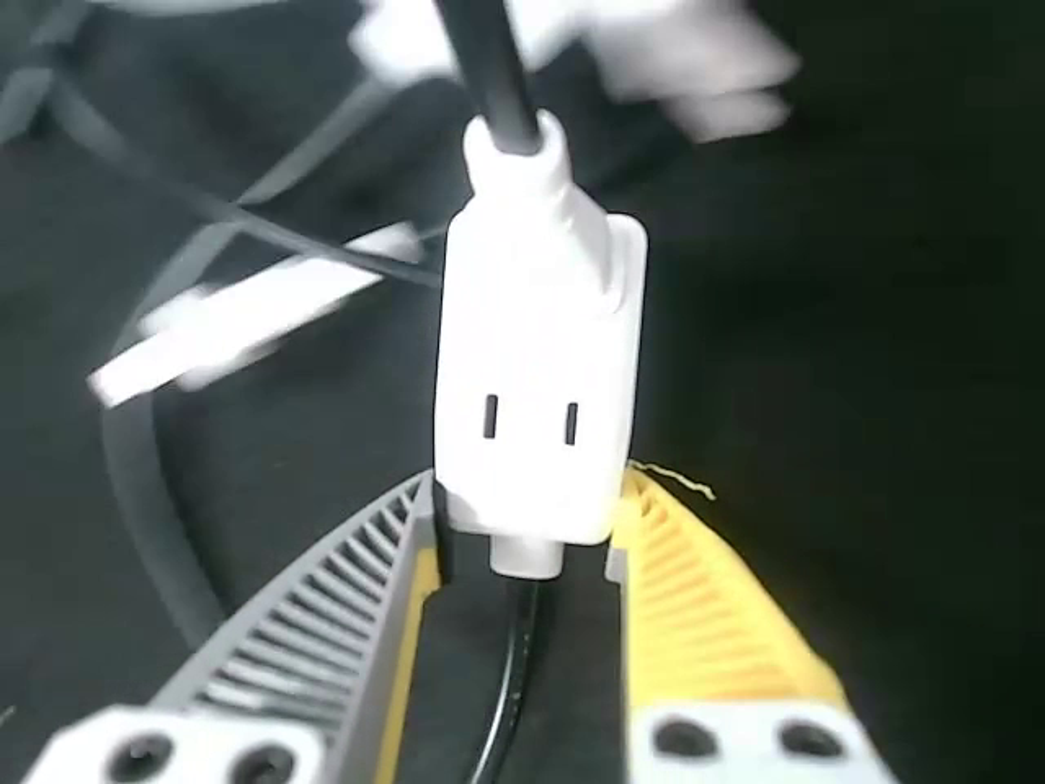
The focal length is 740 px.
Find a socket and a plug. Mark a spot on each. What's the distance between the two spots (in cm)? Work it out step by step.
Socket: pixel (539, 383), depth ≈ 10.6 cm
Plug: pixel (244, 327), depth ≈ 14.7 cm
Difference across the image ≈ 5.8 cm
Depth difference = 14.7 - 10.6 = 4.1 cm
Distance = sqrt(difference across the image^2 + depth difference^2) = sqrt(5.8^2 + 4.1^2) = 7.1 cm
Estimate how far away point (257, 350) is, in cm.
14.7
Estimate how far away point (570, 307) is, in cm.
10.4
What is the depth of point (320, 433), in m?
0.145
